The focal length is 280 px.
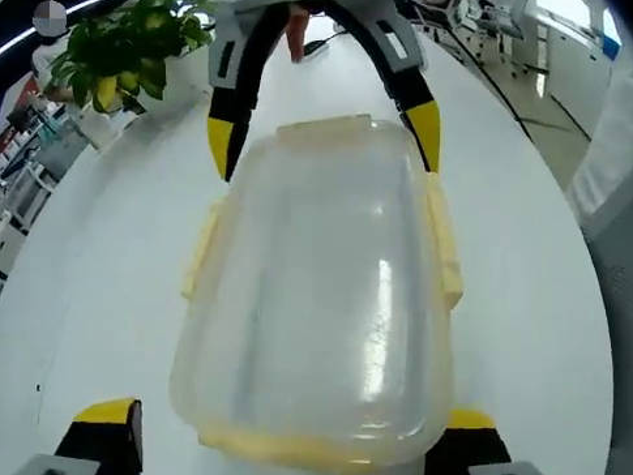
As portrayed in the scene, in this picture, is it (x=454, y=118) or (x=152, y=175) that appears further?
(x=152, y=175)

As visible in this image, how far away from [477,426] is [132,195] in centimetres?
45.2

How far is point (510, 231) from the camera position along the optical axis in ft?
0.571

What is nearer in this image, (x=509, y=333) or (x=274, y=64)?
(x=509, y=333)

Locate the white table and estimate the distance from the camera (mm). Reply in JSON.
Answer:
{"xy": [82, 292], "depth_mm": 252}

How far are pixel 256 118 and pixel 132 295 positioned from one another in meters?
0.283

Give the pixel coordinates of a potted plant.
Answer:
(129, 54)

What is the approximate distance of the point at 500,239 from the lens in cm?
17.3

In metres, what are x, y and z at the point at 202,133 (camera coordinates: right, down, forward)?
(-0.171, -0.168, 0.385)

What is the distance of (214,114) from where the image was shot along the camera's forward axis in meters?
0.165

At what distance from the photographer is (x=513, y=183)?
7.85 inches

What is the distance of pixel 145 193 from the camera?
331mm

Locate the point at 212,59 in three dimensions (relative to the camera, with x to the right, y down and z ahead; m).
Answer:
(-0.064, -0.122, 0.147)

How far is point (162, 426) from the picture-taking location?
14.2 centimetres

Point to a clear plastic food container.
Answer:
(316, 292)

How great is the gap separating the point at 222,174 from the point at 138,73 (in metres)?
0.386

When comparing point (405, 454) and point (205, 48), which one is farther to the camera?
point (205, 48)

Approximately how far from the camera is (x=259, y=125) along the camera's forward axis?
345mm

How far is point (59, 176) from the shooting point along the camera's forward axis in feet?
6.172

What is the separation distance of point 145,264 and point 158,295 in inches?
2.04
